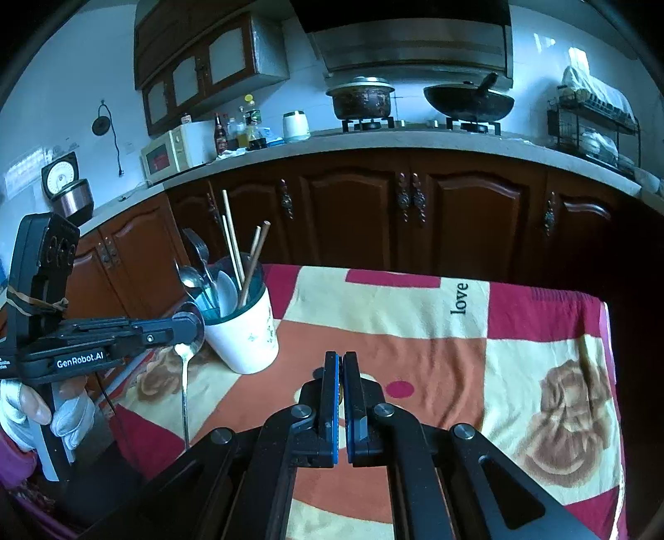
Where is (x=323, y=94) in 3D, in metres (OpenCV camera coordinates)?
(-0.053, -1.026, 1.016)

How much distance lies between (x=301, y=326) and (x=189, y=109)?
1511mm

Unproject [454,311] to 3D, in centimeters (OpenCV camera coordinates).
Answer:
(18.4, 2.5, 36.3)

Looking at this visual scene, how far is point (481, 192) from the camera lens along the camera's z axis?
1.880ft

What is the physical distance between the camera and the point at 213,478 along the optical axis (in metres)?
0.050

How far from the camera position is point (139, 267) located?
1.008m

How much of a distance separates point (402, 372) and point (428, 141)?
0.563 metres

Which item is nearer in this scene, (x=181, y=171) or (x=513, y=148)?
(x=513, y=148)

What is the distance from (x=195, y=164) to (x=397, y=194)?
3.863ft

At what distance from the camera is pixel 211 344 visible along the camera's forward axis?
320mm

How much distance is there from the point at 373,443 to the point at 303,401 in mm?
33

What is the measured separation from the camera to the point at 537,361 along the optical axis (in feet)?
0.909

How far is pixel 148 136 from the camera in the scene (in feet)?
3.922

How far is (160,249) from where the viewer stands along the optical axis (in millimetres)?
1110

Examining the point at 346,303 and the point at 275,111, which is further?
the point at 275,111

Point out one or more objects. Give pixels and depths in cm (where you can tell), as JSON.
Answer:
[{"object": "dish rack", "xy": [594, 121]}, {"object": "metal spoon", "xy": [185, 353], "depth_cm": 17.9}, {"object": "wok", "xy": [469, 100], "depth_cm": 53.3}, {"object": "pot", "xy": [361, 98], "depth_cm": 67.6}]

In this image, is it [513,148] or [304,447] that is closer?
[304,447]

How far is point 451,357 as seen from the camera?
326 mm
